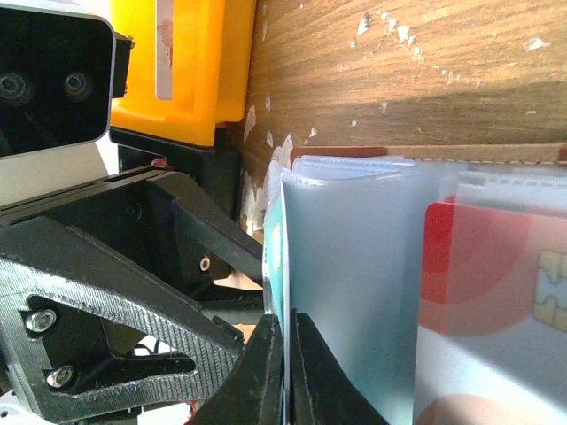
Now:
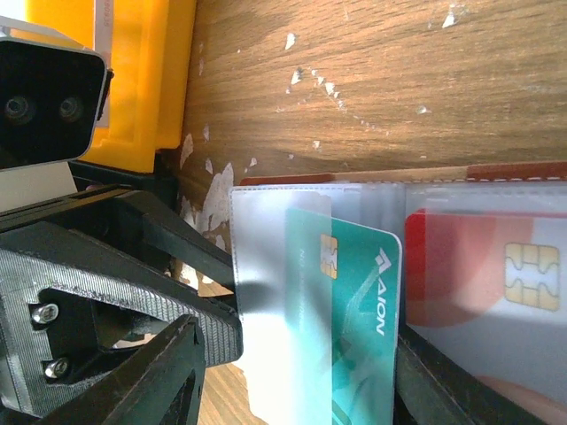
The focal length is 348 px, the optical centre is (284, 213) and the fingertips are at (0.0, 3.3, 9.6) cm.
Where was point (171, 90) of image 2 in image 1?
[233, 59]
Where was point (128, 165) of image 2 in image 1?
[189, 138]
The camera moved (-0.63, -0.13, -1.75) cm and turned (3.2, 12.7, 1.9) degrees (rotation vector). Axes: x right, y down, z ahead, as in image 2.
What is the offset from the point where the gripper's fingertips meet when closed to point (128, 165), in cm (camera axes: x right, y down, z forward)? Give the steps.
Same point in image 1: (189, 138)
Lens distortion: small
Without the rotation = (189, 138) rotated by (-3.2, -12.7, -1.9) degrees = (98, 157)
Parallax in x = 98 - 128 = -30 px
Pixels from centre = 98 - 284 = -186 px
Depth = (focal length * move right - pixels from centre * move ahead) / parallax = (348 * (-0.63) - (-186) * (-1.75)) / (-30) = (-219.24 - 325.5) / (-30) = -544.74 / (-30) = 18.2 cm
Right of the camera ~ -8.3 cm
Down from the camera ~ -2.6 cm
From the fingertips = (right, down, depth) - fingertips = (-8.3, -2.6, 18.2) - (0.0, 3.3, 9.6) = (-8.3, -5.9, 8.6) cm
Would closing now pinch that exact spot? no
